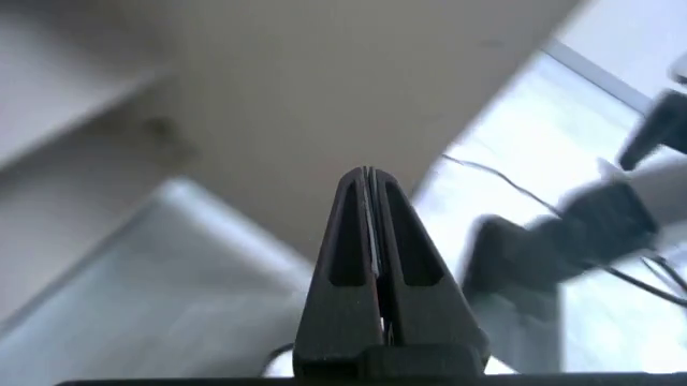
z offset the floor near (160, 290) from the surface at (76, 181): 10.0 cm
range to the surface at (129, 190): 65.4 cm
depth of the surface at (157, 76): 50.6 cm
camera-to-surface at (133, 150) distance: 68.7 cm
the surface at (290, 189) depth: 61.2 cm
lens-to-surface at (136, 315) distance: 68.0 cm
